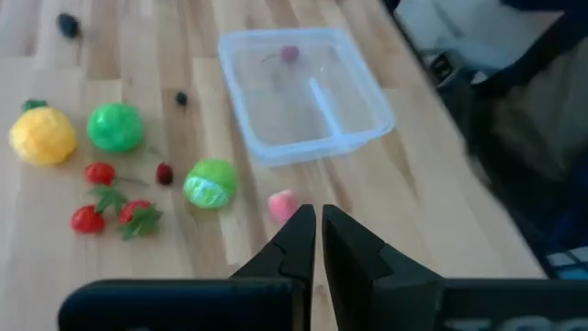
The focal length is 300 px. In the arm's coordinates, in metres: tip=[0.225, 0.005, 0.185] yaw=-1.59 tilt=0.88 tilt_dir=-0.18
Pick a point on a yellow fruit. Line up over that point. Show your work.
Yellow fruit: pixel (41, 136)
Spot straight below the gripper: (268, 291)
Offset right in the image: about -0.219 m
Offset up in the image: about 0.121 m
Image right, in the arm's axes = (cos(yaw), sin(yaw)) = (cos(-1.59), sin(-1.59)) = (-0.019, -1.000)
Image up, in the arm's axes = (-sin(yaw), cos(yaw)) = (1.000, -0.019)
Move = offset right * image right + offset up * image up = -0.219 * (-0.019, -1.000) + 0.121 * (1.000, -0.019) = (0.125, 0.217) m
Target = tip + move = (0.225, 0.005) + (0.125, 0.217) = (0.350, 0.222) m
Distance to move = sqrt(0.125^2 + 0.217^2) = 0.250 m
Already lined up (within 0.02 m)? 0.250 >= 0.02, so no
